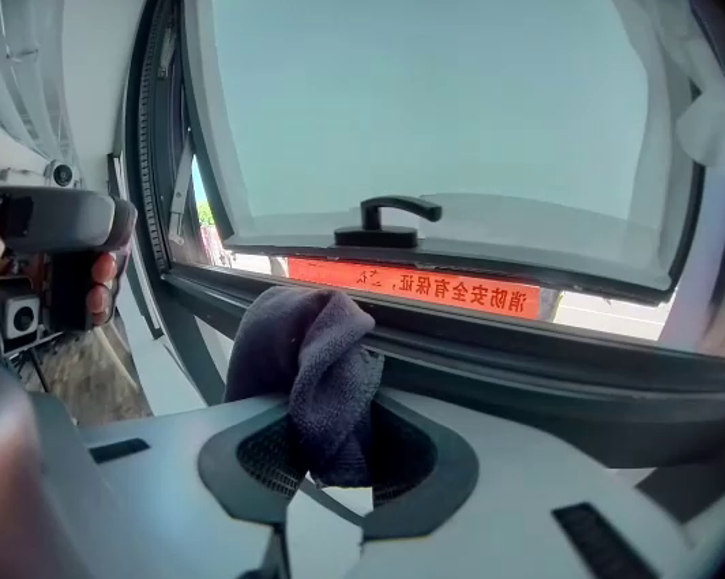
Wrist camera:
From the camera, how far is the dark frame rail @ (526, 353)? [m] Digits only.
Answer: 0.091
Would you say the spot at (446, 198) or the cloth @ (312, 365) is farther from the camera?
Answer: spot at (446, 198)
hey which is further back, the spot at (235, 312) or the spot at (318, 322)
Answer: spot at (235, 312)
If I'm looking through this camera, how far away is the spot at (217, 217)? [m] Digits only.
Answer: 0.405
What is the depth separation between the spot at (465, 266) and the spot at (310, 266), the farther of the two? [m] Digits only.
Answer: 0.113
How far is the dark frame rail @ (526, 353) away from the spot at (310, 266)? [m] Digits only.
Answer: 0.312
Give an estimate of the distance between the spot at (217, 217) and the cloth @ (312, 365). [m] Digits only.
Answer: 0.500
